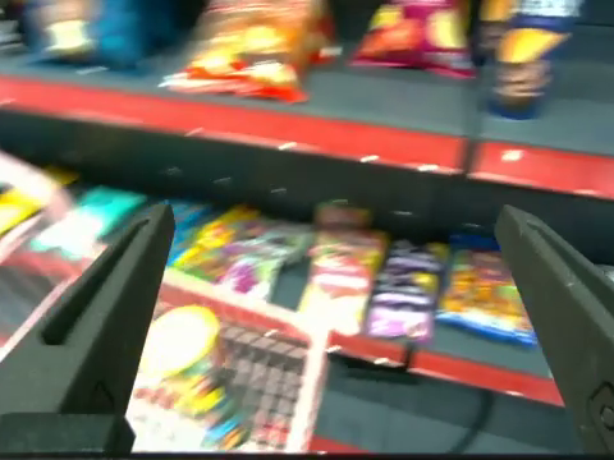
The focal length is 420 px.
Give me the depth of the surface at column 549, row 339.
0.099 m.
Tell me how far into the scene the surface at column 206, row 383 sits, measured from the camera.
0.428 m.
Depth order question: does the surface at column 488, row 155 come after the surface at column 200, row 114 going away from the camera?
No.
how far is it the surface at column 206, row 383 to the surface at column 517, row 127
0.436 m.
The surface at column 517, row 127 — depth?
0.469 m.
Find the depth of the surface at column 134, row 41.
0.612 m.
